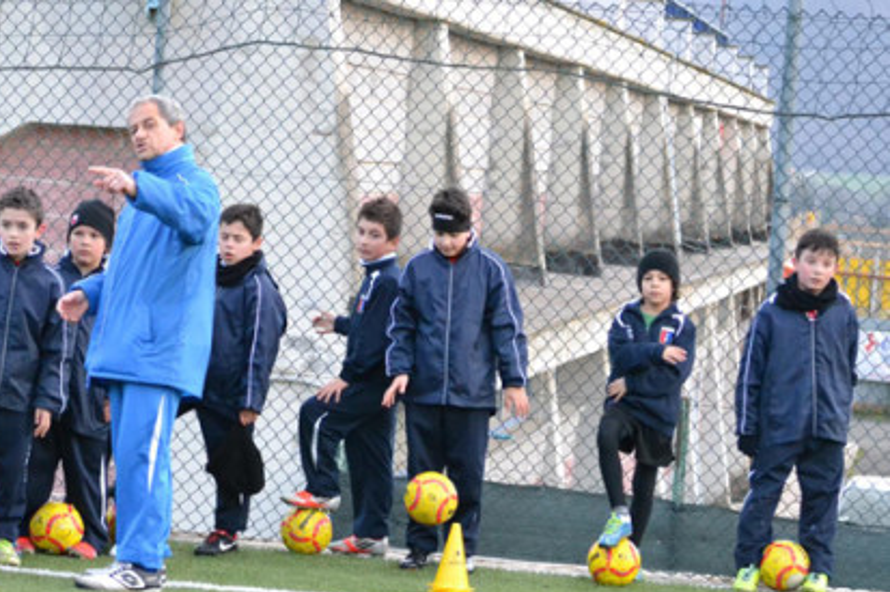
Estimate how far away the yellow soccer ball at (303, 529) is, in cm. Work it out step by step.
Edges: (279, 531), (333, 531)
Physical size ≈ 25.6 cm
Apparent size = 333 - 279 = 54 px
Focal length ≈ 3270 px
Depth = focal length · physical size / apparent size = 3270 · 25.6 / 54 = 1550.2 cm
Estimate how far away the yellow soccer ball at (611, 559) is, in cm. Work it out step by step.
Edges: (587, 562), (641, 562)
Physical size ≈ 24.4 cm
Apparent size = 641 - 587 = 54 px
Depth = focal length · physical size / apparent size = 3270 · 24.4 / 54 = 1477.6 cm
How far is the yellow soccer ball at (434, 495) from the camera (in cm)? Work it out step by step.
Edges: (403, 498), (458, 498)
Physical size ≈ 23.9 cm
Apparent size = 458 - 403 = 55 px
Depth = focal length · physical size / apparent size = 3270 · 23.9 / 55 = 1421.0 cm
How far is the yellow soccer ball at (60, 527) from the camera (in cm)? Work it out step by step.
Edges: (28, 527), (84, 527)
Physical size ≈ 24.5 cm
Apparent size = 84 - 28 = 56 px
Depth = focal length · physical size / apparent size = 3270 · 24.5 / 56 = 1430.6 cm
